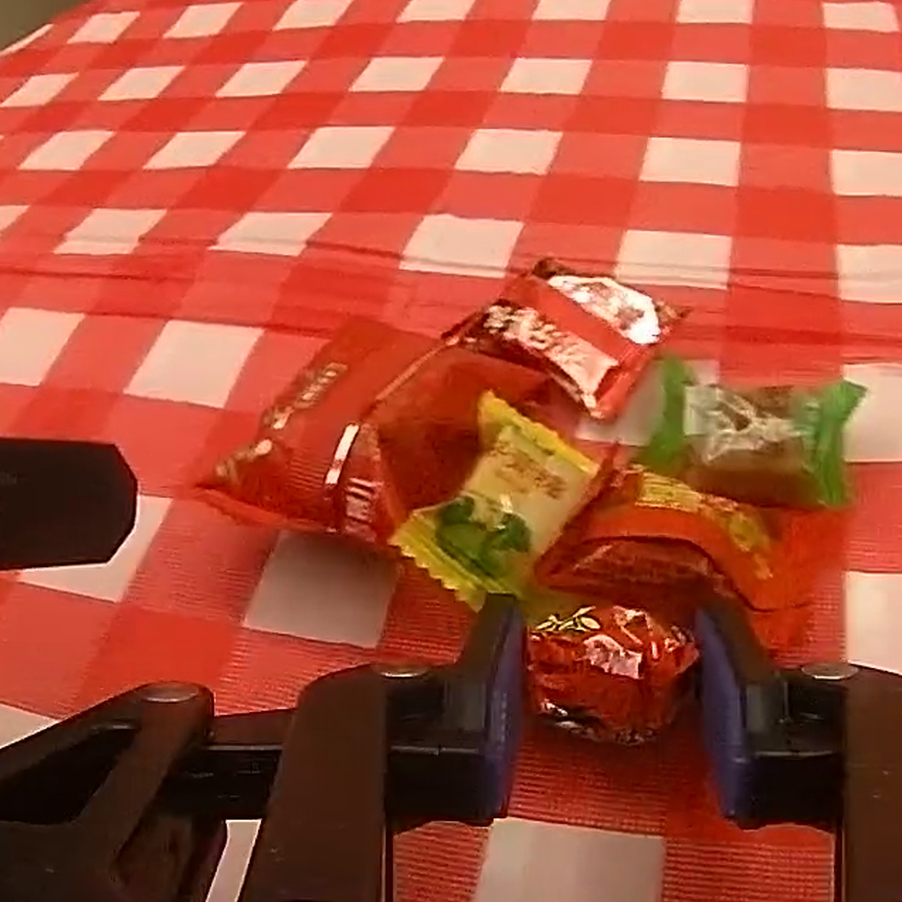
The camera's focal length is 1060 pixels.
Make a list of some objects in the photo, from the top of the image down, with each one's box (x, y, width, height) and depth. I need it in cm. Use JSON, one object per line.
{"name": "green wrapped candy", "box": [637, 357, 228, 151], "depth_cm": 20.0}
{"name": "yellow wrapped candy", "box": [393, 393, 204, 215], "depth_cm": 19.2}

